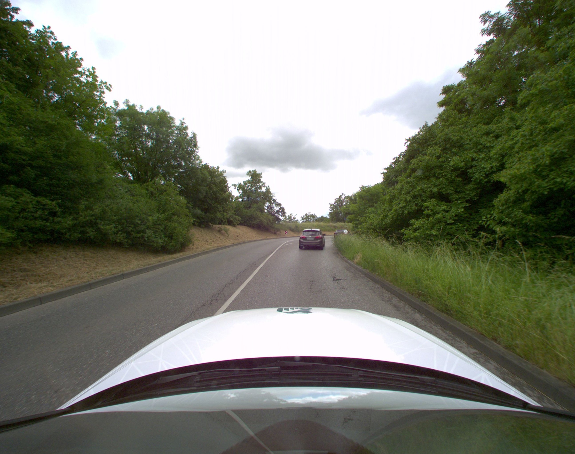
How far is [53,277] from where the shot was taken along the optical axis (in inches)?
233

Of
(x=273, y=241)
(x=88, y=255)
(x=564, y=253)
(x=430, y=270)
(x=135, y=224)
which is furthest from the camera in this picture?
(x=273, y=241)

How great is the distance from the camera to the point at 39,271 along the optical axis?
5921 mm

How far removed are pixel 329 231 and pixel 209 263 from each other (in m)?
47.7

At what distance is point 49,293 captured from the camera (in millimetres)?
4482

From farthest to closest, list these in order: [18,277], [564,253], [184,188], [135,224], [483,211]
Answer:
[184,188], [135,224], [483,211], [18,277], [564,253]

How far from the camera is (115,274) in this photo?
6.18 meters

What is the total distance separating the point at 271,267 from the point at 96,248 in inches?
274

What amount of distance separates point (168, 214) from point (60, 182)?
5.35m

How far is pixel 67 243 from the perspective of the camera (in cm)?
766

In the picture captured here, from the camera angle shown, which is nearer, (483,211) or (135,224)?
(483,211)

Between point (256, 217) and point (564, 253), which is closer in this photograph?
point (564, 253)

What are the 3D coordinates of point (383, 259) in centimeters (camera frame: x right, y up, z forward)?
(256, -91, 597)

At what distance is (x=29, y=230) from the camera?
21.0 ft

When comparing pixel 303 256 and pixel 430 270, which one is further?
pixel 303 256

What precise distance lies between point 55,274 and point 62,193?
8.50 feet

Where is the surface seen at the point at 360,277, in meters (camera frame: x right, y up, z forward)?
(2.17, -1.59, 6.72)

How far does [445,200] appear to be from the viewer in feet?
27.6

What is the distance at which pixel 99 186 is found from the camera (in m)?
8.09

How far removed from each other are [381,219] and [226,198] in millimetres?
15282

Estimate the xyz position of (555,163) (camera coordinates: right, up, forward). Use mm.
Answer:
(5052, 1174, 4116)

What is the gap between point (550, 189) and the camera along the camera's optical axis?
13.0 ft

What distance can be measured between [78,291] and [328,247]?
1462 cm
